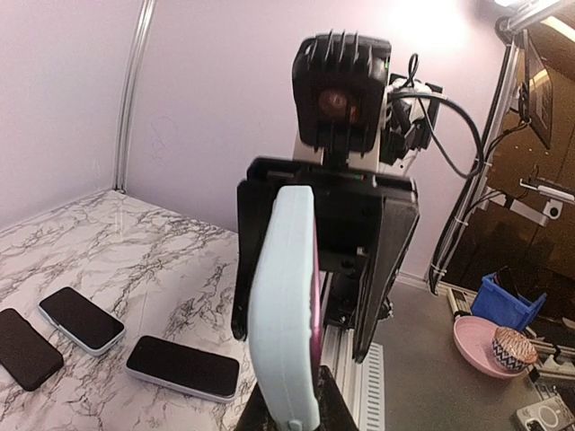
* **point <403, 358> distance to camera:** 19.0 inches
* **camera-to-case located at <286, 306> distance:** 2.0 inches
* **nearer to lens (point <110, 107> / the table located at <162, 269>):** the table located at <162, 269>
* **direct distance the table located at <162, 269>–the case located at <286, 306>:** 22.3 inches
